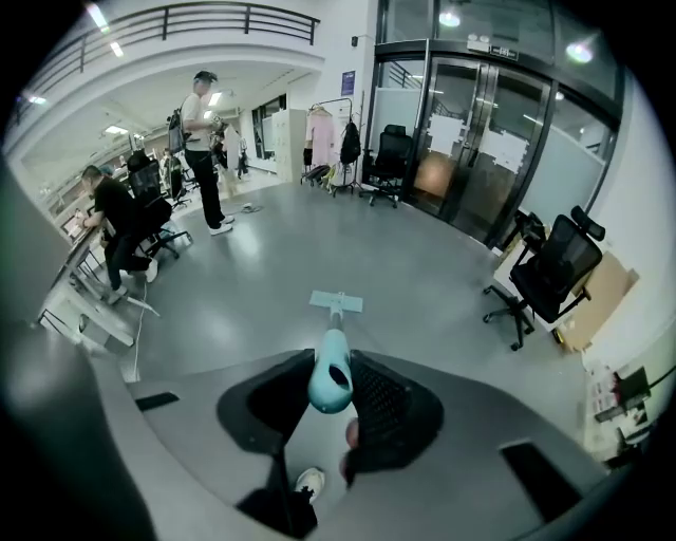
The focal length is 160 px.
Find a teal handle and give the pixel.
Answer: (330, 386)
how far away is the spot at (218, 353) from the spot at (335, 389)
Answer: It comes to 40.2 inches.
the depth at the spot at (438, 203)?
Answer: Somewhere near 86.2 inches.
